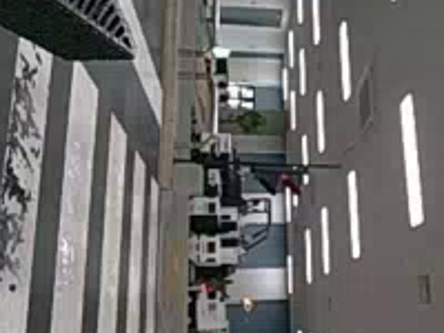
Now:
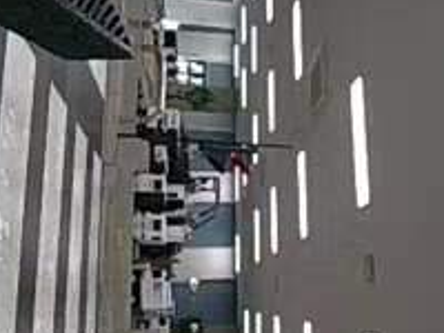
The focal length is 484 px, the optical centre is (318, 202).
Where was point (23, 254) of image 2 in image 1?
[87, 278]
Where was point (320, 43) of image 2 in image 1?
[368, 62]
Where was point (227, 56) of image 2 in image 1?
[276, 80]
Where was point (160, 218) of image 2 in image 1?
[215, 240]
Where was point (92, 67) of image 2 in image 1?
[149, 97]
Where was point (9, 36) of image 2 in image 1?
[75, 72]
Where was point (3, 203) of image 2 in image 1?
[69, 230]
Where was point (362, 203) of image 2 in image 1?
[416, 221]
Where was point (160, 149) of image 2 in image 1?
[214, 173]
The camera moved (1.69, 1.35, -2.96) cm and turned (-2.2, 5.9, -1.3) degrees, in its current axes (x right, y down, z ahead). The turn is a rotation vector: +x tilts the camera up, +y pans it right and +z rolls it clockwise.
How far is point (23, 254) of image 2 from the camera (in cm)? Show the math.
In image 1: (87, 278)
Lens distortion: small
With the camera's turn undone = (87, 278) rotated by (2.2, -5.9, 1.3) degrees = (22, 257)
Disparity in y = 257 - 254 = 3 px, too small to triangulate
Estimated depth ≈ 328.8 cm
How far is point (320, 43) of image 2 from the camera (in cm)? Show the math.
In image 1: (368, 62)
Lens distortion: small
With the camera's turn undone = (368, 62) rotated by (2.2, -5.9, 1.3) degrees = (322, 43)
Disparity in x = 322 - 320 = 2 px, too small to triangulate
Estimated depth ≈ 610.8 cm
